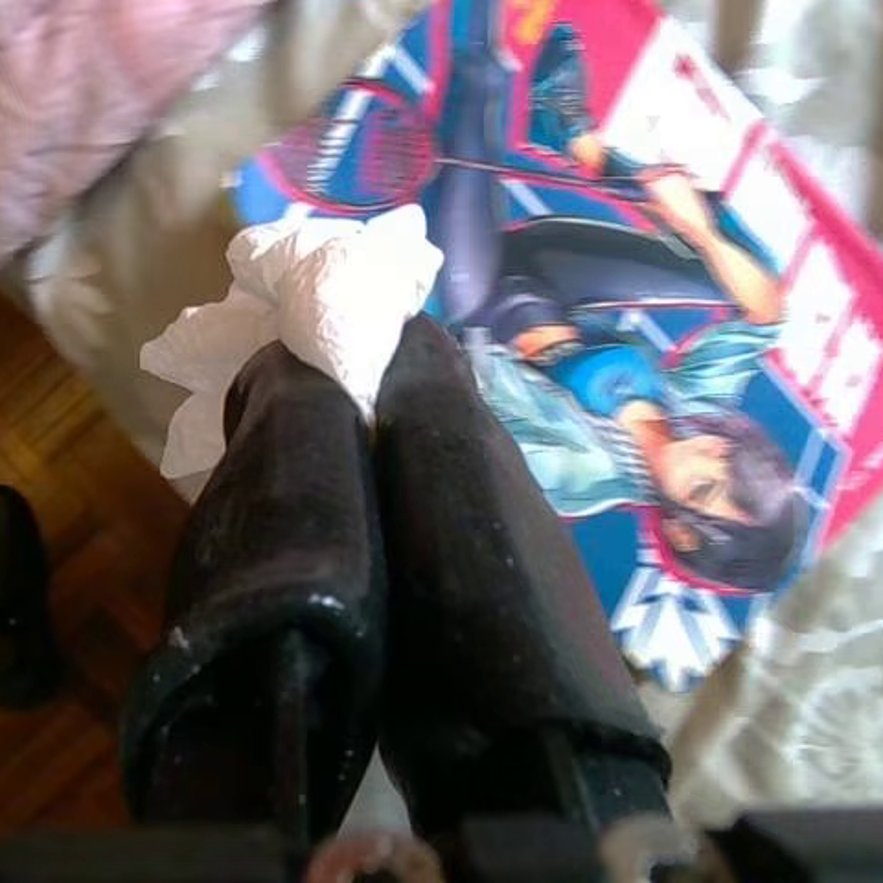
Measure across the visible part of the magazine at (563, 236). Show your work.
True span ≈ 20.6 cm
Opposite edges: (394, 44), (828, 539)
Span in pixels = √((828 - 394)² + (539 - 44)²) = 658 px
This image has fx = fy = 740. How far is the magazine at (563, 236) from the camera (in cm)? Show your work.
Distance = focal length × true span / span in pixels = 740 × 20.6 / 658 = 23.2 cm
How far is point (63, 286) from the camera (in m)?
0.266
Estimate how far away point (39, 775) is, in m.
0.778
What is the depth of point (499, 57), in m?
0.226
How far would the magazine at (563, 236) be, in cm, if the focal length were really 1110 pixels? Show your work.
Distance = focal length × true span / span in pixels = 1110 × 20.6 / 658 = 34.8 cm
